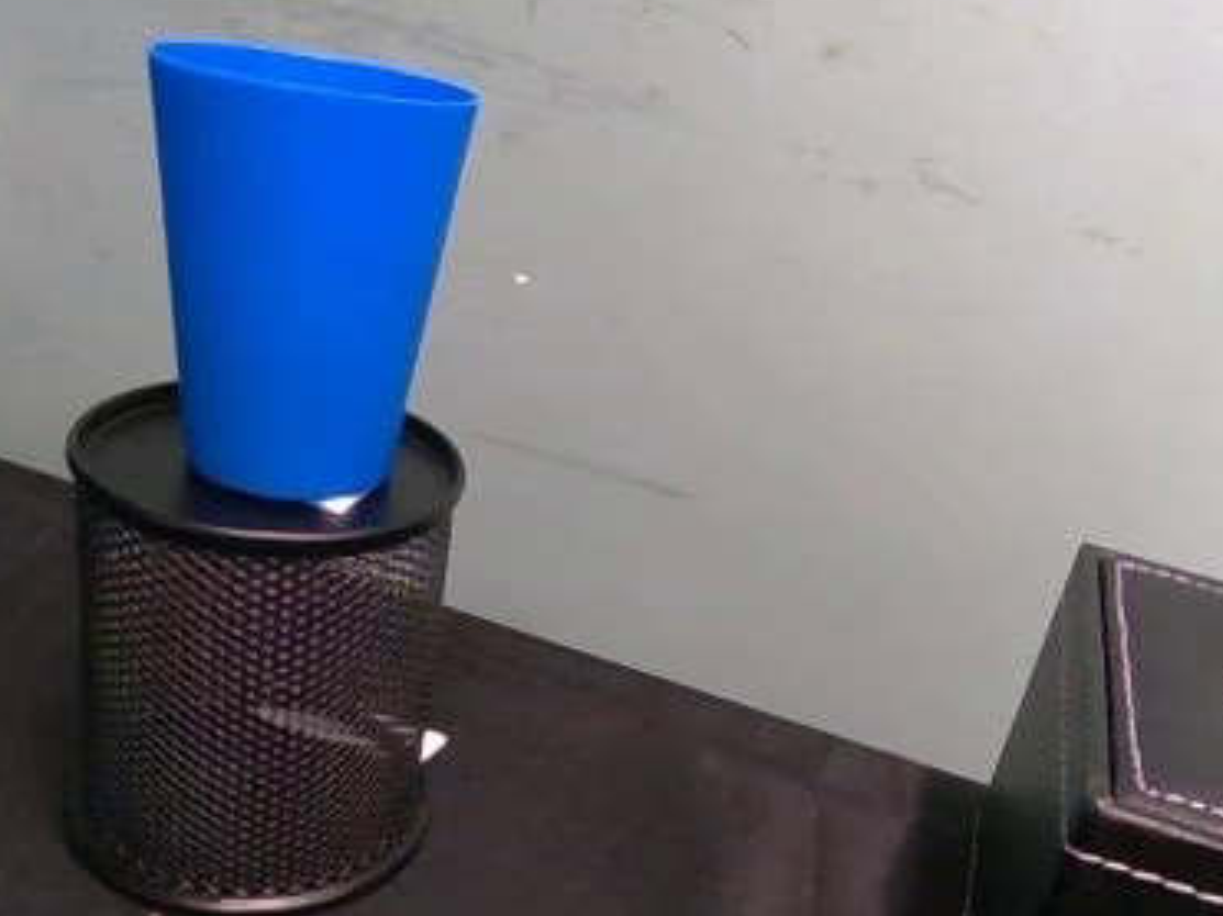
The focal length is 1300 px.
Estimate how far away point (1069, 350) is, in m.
0.59
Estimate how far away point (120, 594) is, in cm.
26.3
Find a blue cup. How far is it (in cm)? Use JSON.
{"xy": [308, 169], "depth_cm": 23.0}
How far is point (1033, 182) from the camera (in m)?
0.57
